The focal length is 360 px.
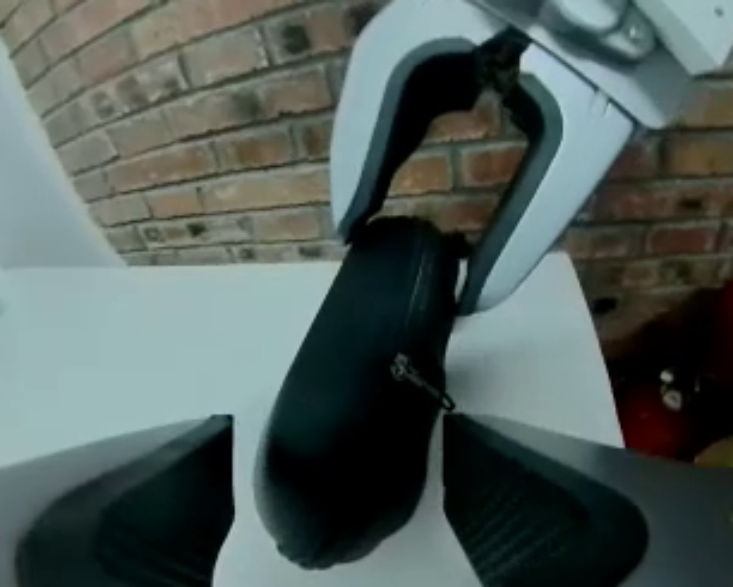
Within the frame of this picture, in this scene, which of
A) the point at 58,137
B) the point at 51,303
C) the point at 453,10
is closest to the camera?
the point at 453,10

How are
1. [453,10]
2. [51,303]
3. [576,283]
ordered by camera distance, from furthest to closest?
[51,303] → [576,283] → [453,10]

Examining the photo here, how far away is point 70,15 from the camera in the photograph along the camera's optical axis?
0.980ft

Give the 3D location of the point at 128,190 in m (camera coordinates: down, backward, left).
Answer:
(-0.158, -0.489, 0.380)

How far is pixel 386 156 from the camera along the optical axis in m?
0.132

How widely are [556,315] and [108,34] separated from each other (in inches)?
21.88

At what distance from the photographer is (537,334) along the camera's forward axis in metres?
0.181

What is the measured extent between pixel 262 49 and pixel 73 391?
36.8cm

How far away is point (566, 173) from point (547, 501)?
0.100 metres

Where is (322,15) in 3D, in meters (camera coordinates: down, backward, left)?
(-0.274, -0.294, 0.039)

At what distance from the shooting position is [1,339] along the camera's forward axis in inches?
10.30

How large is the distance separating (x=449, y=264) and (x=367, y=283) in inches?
1.40

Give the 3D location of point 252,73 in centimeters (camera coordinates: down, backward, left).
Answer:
(-24.5, -34.5, 12.5)

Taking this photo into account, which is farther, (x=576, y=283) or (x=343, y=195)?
(x=576, y=283)

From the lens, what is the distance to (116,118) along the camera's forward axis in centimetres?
40.2

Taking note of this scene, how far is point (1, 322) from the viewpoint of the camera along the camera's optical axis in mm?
284

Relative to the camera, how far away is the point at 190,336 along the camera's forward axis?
8.93 inches

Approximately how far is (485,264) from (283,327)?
0.135 m

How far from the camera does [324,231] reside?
1.579ft

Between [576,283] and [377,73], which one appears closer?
[377,73]

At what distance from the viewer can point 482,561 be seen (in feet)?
0.261

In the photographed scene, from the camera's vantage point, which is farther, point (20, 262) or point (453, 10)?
point (20, 262)
